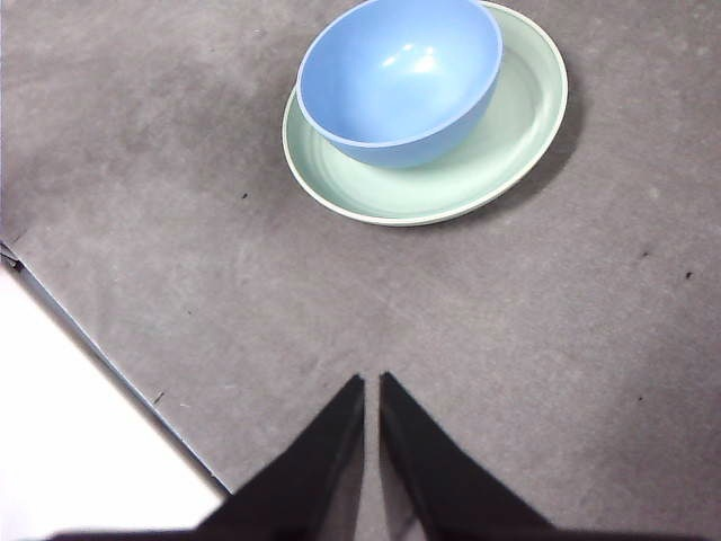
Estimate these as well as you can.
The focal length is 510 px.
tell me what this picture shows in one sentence a shiny blue bowl sits on a pale green plate on a grey surface, with dark gripper fingers at the bottom edge.
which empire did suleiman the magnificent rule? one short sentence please he ruled the ottoman empire.
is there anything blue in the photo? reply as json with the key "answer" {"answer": "yes"}
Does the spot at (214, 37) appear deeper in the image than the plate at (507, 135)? Yep.
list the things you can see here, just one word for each bowl, plate, gripper, surface
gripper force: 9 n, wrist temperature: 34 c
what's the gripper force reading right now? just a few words 9 n of force
